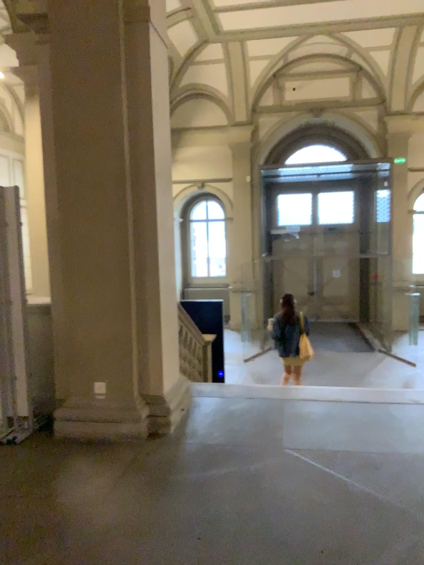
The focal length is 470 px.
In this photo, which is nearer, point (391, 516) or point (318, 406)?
point (391, 516)

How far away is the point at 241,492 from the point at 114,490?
755 millimetres

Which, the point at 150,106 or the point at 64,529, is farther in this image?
the point at 150,106

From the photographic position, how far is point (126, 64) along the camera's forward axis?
3445 millimetres

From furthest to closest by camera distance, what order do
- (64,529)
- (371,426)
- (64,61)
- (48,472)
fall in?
1. (371,426)
2. (64,61)
3. (48,472)
4. (64,529)

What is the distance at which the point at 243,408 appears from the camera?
4.17 metres

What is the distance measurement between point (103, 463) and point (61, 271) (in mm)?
1471

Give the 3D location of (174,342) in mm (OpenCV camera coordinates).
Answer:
(-317, 505, 3900)

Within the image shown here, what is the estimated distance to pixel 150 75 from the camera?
3.56 meters

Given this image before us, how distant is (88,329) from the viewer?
12.0ft

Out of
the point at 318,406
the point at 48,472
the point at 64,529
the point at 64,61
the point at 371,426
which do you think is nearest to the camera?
the point at 64,529

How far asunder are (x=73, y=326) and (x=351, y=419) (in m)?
2.36

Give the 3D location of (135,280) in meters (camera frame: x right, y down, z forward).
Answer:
(-0.59, 0.00, 3.59)

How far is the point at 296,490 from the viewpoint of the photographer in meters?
2.78

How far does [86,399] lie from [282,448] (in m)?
1.53

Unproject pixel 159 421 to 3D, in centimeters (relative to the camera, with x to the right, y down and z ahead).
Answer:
(-42, 109, 366)

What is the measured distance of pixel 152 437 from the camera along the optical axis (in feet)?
11.8

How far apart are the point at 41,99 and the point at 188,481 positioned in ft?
9.91

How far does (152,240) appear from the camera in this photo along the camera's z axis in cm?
362

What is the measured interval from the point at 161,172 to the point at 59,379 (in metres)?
1.84

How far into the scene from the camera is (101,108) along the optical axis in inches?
136

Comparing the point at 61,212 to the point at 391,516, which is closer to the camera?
the point at 391,516

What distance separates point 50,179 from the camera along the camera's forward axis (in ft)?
12.2
